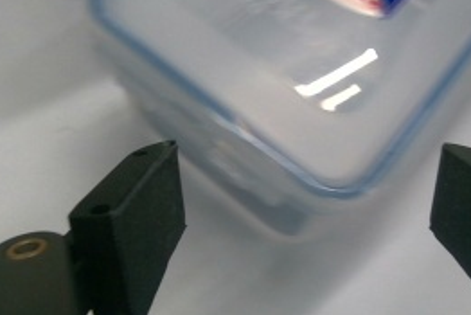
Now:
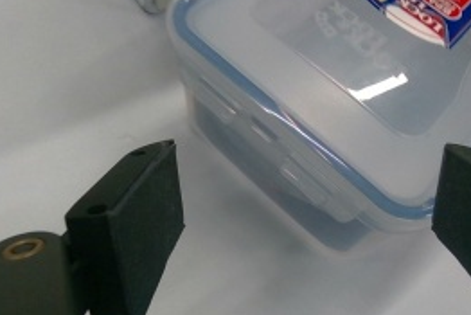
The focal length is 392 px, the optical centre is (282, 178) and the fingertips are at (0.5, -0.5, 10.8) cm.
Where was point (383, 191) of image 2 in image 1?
[311, 173]
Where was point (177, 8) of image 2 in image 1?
out of view
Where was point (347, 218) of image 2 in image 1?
[275, 202]
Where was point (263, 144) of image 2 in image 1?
[191, 132]
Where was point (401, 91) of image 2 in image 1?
[333, 68]
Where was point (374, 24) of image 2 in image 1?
out of view
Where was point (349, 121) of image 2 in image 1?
[275, 103]
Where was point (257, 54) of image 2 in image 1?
[180, 38]
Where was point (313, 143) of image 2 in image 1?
[237, 128]
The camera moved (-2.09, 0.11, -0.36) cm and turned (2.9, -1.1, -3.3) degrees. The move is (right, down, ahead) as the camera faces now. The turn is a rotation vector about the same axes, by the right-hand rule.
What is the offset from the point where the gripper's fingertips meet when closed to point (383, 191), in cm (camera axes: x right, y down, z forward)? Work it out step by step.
Same point in image 1: (311, 173)
Lens distortion: small
Corrected for the turn = (311, 173) rotated by (-2.9, 1.1, 3.3) degrees = (318, 195)
Parallax in x = 318 − 383 = -65 px
Pixels from centre = 318 − 282 = 36 px
Depth = (focal length × move right − pixels from centre × move ahead) / parallax = (392 × (-2.09) − 36 × (-0.36)) / (-65) = (-819.28 − (-12.96)) / (-65) = -806.32 / (-65) = 12.4 cm
Right of the camera = (x − centre x) × depth / focal length = (383 − 282) × 12.4 / 392 = 3.2 cm
Down from the camera = (y − centre y) × depth / focal length = (191 − 178) × 12.4 / 392 = 0.4 cm
Offset = (right, down, depth) − fingertips = (3.2, 0.4, 12.4) − (0.5, -0.5, 10.8) = (2.7, 0.9, 1.6) cm
Is that point where the fingertips would close? maybe
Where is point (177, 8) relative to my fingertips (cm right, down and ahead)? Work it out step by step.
Same point in image 1: out of view, so can't triangulate
Depth by eye ≈ 14.4 cm
Right of the camera = (x − centre x) × depth / focal length = (177 − 282) × 14.4 / 392 = -3.9 cm
Down from the camera = (y − centre y) × depth / focal length = (8 − 178) × 14.4 / 392 = -6.2 cm
Offset = (right, down, depth) − fingertips = (-3.9, -6.2, 14.4) − (0.5, -0.5, 10.8) = (-4.4, -5.7, 3.6) cm
Is that point where the fingertips would close? no
